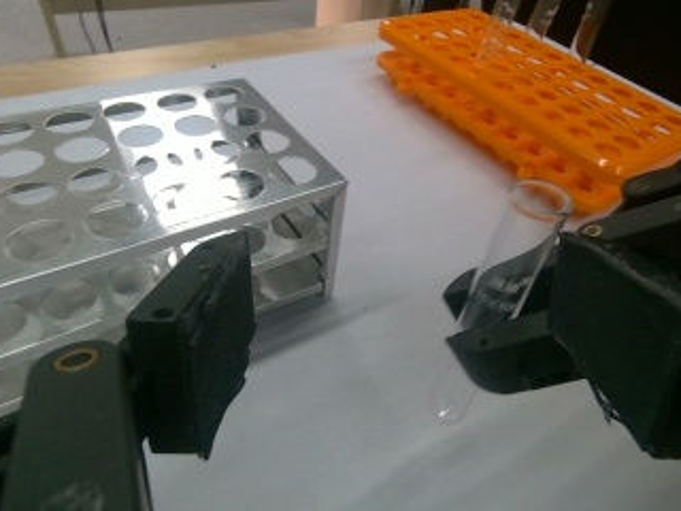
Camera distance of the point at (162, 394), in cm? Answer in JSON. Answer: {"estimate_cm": 7.3}
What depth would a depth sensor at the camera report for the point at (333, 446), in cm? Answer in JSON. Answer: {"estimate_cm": 18.8}
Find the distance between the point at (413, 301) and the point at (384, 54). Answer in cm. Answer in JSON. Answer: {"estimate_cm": 26.4}
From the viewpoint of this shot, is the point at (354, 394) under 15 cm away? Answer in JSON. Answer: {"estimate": false}
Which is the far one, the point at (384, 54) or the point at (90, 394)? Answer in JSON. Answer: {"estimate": "point at (384, 54)"}
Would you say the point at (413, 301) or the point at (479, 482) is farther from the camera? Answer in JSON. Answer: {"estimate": "point at (413, 301)"}
